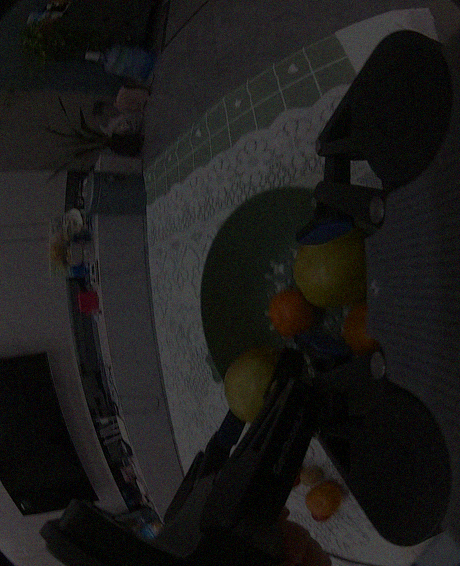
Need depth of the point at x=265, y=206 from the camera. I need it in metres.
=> about 0.213 m
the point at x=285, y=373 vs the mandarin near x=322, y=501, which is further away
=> the mandarin near x=322, y=501
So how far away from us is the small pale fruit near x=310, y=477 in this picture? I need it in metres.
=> about 0.254 m
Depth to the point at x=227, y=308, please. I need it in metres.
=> about 0.280 m
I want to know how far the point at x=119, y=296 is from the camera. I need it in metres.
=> about 1.476 m
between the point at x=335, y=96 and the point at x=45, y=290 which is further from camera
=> the point at x=45, y=290
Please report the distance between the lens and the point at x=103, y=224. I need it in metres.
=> about 1.410 m
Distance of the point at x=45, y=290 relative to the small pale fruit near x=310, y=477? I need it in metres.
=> about 1.755 m
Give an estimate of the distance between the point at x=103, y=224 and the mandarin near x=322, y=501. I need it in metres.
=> about 1.617 m
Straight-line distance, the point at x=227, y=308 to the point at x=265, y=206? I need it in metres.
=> about 0.117 m
